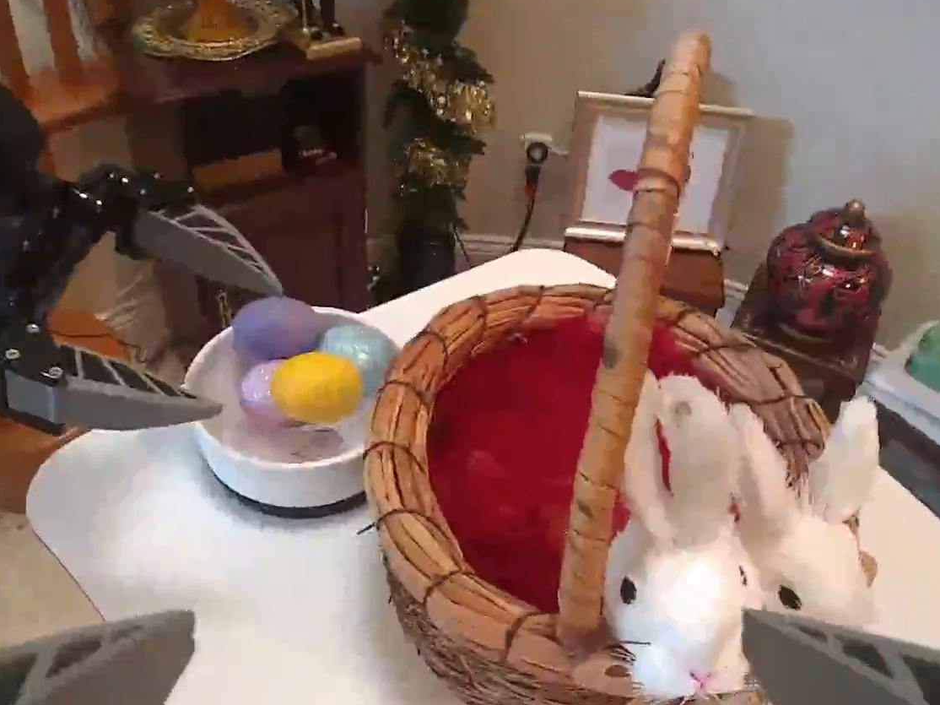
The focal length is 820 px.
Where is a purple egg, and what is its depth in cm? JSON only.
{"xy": [270, 330], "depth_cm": 49.3}
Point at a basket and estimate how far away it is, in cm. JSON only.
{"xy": [532, 673], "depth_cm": 30.6}
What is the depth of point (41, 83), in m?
1.286
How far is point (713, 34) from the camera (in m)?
1.440
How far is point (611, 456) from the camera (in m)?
0.253
